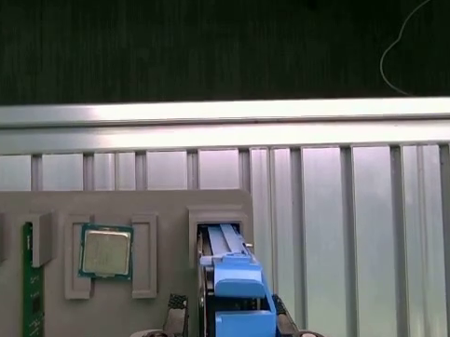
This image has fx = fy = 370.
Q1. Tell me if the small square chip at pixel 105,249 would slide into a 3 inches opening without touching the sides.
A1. yes

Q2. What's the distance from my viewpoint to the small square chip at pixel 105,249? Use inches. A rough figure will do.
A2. Roughly 10 inches.

